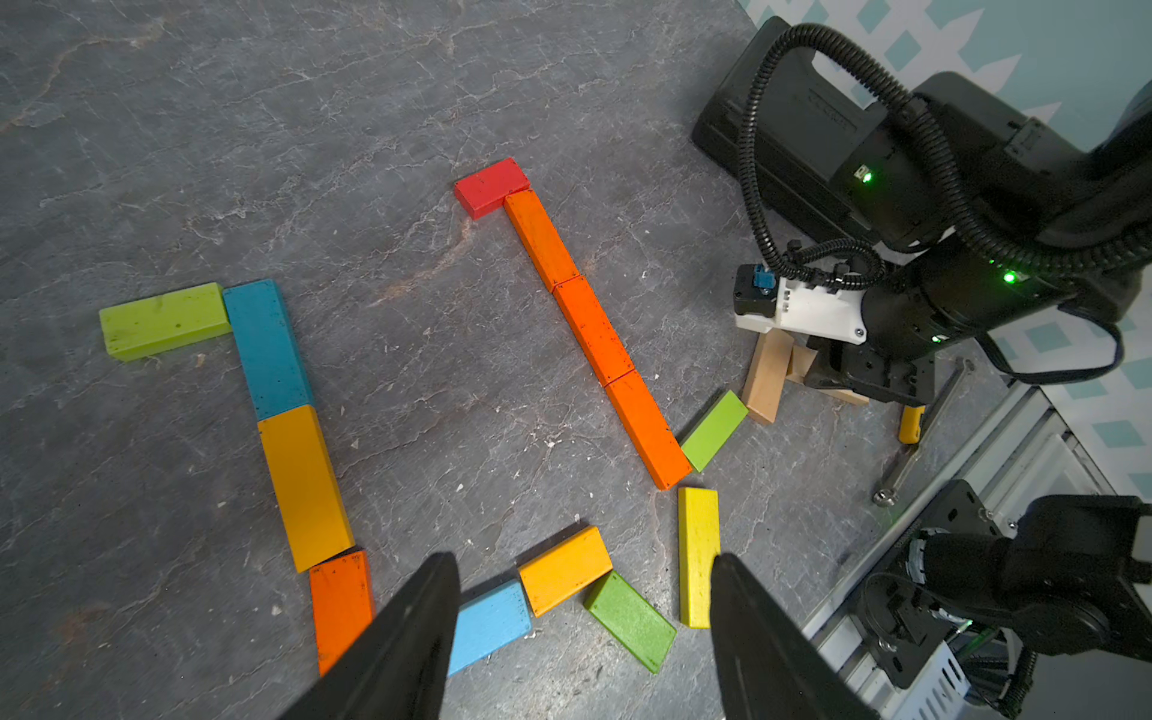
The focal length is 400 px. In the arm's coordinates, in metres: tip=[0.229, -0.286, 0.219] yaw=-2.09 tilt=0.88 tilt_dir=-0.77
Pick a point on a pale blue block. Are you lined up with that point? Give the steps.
Pale blue block: pixel (494, 621)
Spot straight below the gripper: (497, 540)
Gap right in the image ≈ 0.000 m
Gap up in the image ≈ -0.043 m
Image right, in the arm's axes = (cos(yaw), sin(yaw)) = (cos(-2.09), sin(-2.09)) = (-0.496, -0.868)
Image up, in the arm's axes = (-sin(yaw), cos(yaw)) = (0.868, -0.496)
Move = gap right × image right + gap up × image up = 0.000 × (-0.496, -0.868) + (-0.043) × (0.868, -0.496) = (-0.037, 0.021) m
New position = tip + move = (0.229, -0.286) + (-0.037, 0.021) = (0.192, -0.265) m
Distance to move = √((-0.037)² + 0.021²) = 0.043 m
Lined up (within 0.02 m)? 0.043 ≥ 0.02, so no
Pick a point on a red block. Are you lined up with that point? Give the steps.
Red block: pixel (482, 191)
Spot straight below the gripper: (497, 540)
Gap right in the image ≈ -0.033 m
Gap up in the image ≈ 0.261 m
Image right, in the arm's axes = (cos(yaw), sin(yaw)) = (cos(-2.09), sin(-2.09)) = (-0.496, -0.868)
Image up, in the arm's axes = (-sin(yaw), cos(yaw)) = (0.868, -0.496)
Move = gap right × image right + gap up × image up = -0.033 × (-0.496, -0.868) + 0.261 × (0.868, -0.496) = (0.243, -0.101) m
New position = tip + move = (0.229, -0.286) + (0.243, -0.101) = (0.472, -0.387) m
Distance to move = √(0.243² + (-0.101)²) = 0.263 m
Lined up (within 0.02 m)? 0.263 ≥ 0.02, so no
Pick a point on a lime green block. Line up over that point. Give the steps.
Lime green block: pixel (150, 326)
Spot straight below the gripper: (497, 540)
Gap right in the image ≈ -0.223 m
Gap up in the image ≈ 0.119 m
Image right, in the arm's axes = (cos(yaw), sin(yaw)) = (cos(-2.09), sin(-2.09)) = (-0.496, -0.868)
Image up, in the arm's axes = (-sin(yaw), cos(yaw)) = (0.868, -0.496)
Move = gap right × image right + gap up × image up = -0.223 × (-0.496, -0.868) + 0.119 × (0.868, -0.496) = (0.214, 0.135) m
New position = tip + move = (0.229, -0.286) + (0.214, 0.135) = (0.443, -0.151) m
Distance to move = √(0.214² + 0.135²) = 0.253 m
Lined up to begin with (within 0.02 m)? 0.253 ≥ 0.02, so no
